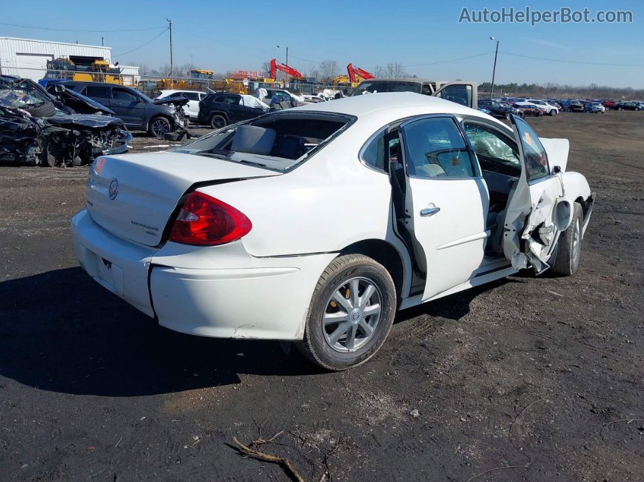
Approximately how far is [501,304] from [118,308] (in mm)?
3206

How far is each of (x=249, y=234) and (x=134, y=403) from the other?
117 cm

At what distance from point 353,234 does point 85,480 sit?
1887 millimetres

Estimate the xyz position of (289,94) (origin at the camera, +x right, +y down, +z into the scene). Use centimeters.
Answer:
(-187, -851, 3277)

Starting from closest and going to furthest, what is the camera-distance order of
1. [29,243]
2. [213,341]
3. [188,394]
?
[188,394], [213,341], [29,243]

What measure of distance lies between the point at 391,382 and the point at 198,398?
1187mm

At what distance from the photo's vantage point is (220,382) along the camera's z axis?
11.3ft

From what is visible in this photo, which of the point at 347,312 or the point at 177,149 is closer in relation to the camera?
the point at 347,312

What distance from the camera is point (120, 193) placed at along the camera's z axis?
3431 millimetres

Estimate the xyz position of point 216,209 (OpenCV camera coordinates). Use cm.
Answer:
(-56, -17, 297)

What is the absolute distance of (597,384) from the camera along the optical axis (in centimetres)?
364

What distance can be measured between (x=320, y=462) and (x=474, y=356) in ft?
5.32

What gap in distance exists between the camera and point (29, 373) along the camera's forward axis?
338 cm

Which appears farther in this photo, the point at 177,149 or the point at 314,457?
the point at 177,149

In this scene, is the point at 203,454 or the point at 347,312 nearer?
the point at 203,454

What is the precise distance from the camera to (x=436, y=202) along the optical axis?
3.83m

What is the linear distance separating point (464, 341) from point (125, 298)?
241 centimetres

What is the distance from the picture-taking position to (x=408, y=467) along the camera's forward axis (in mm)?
2763

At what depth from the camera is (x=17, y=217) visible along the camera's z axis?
714 centimetres

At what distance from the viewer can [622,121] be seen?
4609cm

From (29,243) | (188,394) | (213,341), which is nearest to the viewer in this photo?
(188,394)

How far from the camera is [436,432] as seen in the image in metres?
3.07

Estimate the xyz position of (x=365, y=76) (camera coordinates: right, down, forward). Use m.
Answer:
(3.08, -11.81, 40.52)
